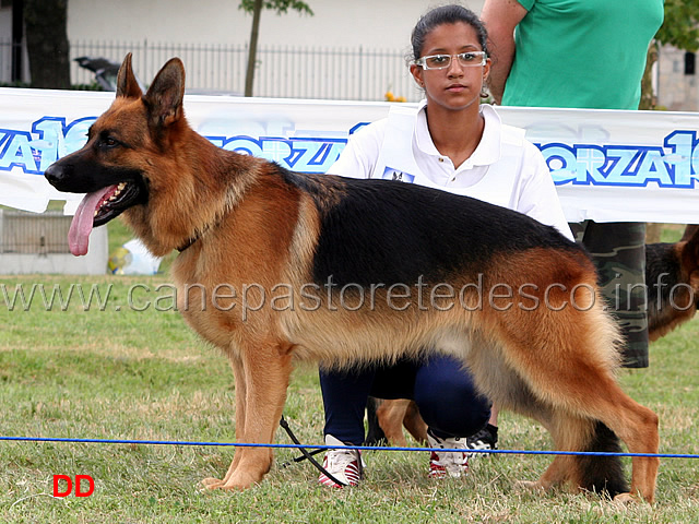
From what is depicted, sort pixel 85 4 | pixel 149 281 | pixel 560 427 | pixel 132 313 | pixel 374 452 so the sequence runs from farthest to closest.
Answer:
pixel 85 4, pixel 149 281, pixel 132 313, pixel 374 452, pixel 560 427

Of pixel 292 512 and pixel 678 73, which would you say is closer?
pixel 292 512

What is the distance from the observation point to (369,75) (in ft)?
139

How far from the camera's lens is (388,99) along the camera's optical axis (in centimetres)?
3409

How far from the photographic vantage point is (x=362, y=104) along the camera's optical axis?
1045cm

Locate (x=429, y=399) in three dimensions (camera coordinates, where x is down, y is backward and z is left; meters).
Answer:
(0.58, -7.23, -0.34)

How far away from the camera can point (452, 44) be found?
7.22 m

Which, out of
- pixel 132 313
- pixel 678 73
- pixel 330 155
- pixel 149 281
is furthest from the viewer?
pixel 678 73

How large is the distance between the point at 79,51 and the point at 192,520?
122 feet

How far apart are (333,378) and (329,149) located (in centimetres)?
317

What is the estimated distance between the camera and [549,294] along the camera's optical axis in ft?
21.0

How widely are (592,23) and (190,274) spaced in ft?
9.89

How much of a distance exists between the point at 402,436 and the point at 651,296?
3328 mm

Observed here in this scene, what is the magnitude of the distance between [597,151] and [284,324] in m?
4.21

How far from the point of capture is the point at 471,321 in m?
6.54

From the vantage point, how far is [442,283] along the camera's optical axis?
6570mm

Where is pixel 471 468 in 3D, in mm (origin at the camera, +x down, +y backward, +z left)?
(912, -7570, -537)

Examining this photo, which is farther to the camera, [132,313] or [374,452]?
[132,313]

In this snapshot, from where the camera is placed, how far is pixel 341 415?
745 cm

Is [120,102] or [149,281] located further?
[149,281]

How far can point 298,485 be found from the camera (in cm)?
675

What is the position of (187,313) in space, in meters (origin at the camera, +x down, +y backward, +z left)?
(0.20, -6.59, 0.62)

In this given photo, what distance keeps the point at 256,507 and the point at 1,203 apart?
4.74 metres
